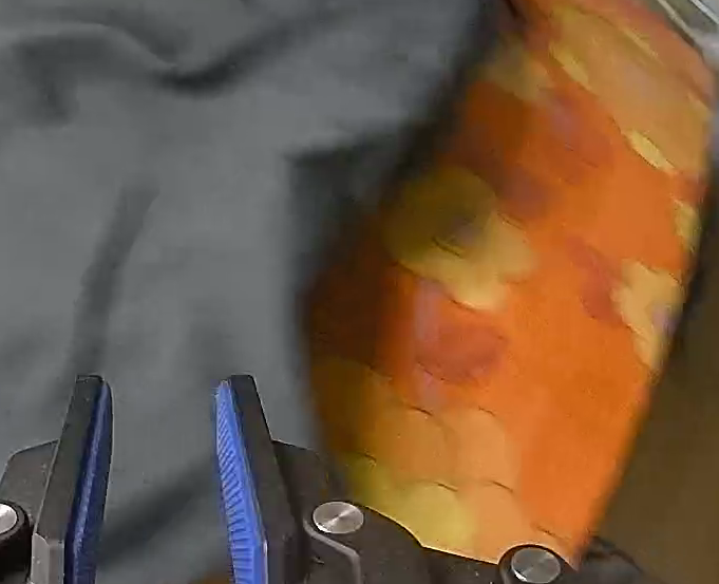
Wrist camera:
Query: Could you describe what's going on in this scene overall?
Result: A black gripper with two blue-lined jaws reaches in from the bottom of the view, over rumpled grey cloth. To the right is a bright orange surface with yellow and reddish flower-like shapes, and a plain brownish area lies beyond it. The picture is somewhat blurry.
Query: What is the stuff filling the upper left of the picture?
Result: Wrinkled grey fabric
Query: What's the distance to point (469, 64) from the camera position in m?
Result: 0.287
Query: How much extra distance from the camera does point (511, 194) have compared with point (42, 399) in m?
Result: 0.139
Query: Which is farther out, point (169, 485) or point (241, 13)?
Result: point (241, 13)
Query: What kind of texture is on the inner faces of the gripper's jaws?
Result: Fine parallel ridges
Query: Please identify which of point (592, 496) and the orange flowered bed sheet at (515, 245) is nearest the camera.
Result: point (592, 496)
